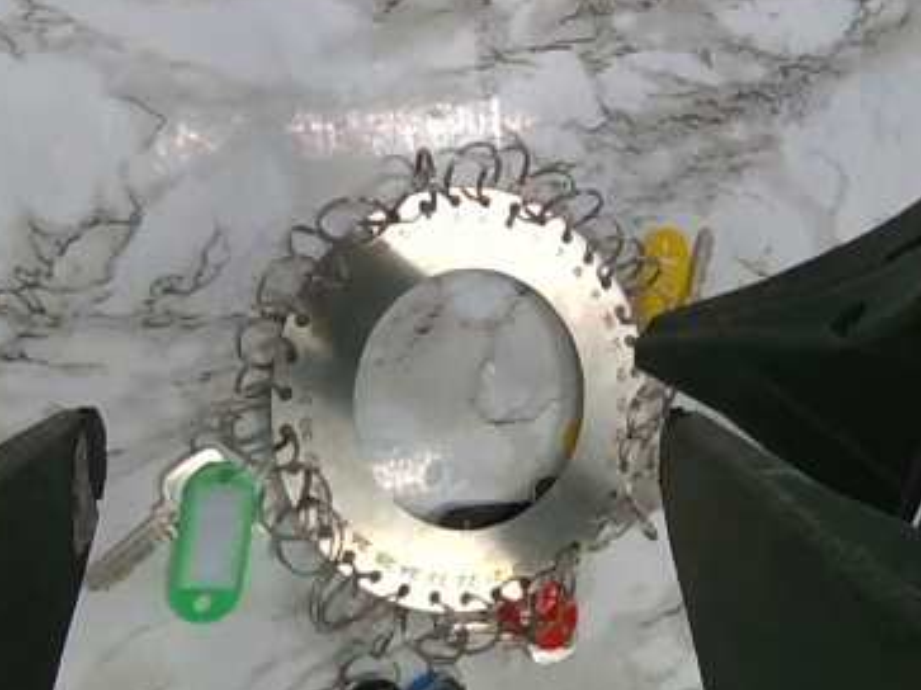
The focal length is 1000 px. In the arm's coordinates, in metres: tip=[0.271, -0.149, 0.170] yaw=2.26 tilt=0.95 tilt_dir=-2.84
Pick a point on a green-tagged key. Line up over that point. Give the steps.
Green-tagged key: at (219, 493)
Spot straight below the gripper: (150, 367)
Gap right in the image ≈ 0.020 m
Gap up in the image ≈ -0.039 m
Image right, in the arm's axes = (cos(yaw), sin(yaw)) = (cos(2.26), sin(2.26)) = (-0.636, 0.772)
Image up, in the arm's axes = (-sin(yaw), cos(yaw)) = (-0.772, -0.636)
Move = gap right · image right + gap up · image up = 0.020 · (-0.636, 0.772) + (-0.039) · (-0.772, -0.636) = (0.017, 0.040) m
Target = tip + move = (0.271, -0.149) + (0.017, 0.040) = (0.288, -0.109) m
Length of the move = √(0.017² + 0.040²) = 0.043 m
Lined up to begin with (within 0.02 m)? 0.043 ≥ 0.02, so no
